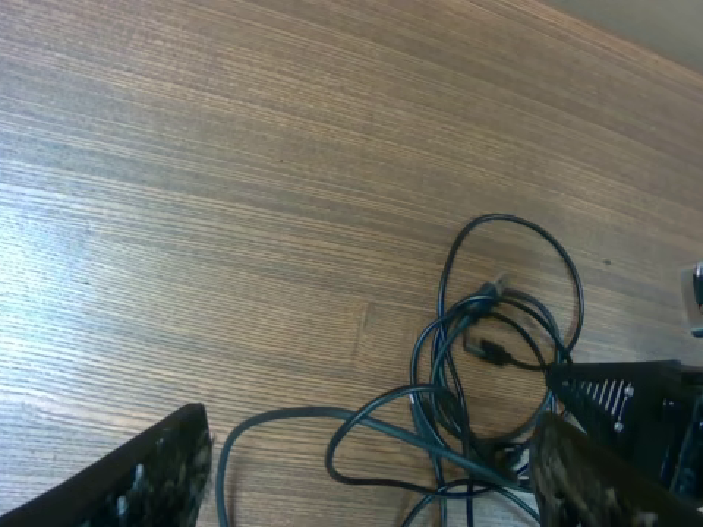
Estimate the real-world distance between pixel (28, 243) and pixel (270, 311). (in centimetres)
approx 13.1 cm

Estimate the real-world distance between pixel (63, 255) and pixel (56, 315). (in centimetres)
approx 3.2 cm

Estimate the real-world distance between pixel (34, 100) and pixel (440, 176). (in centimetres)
approx 24.8 cm

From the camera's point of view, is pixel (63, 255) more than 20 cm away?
Yes

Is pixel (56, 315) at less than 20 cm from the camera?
No

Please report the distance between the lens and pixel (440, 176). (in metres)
Pixel (440, 176) sits about 0.330 m away.

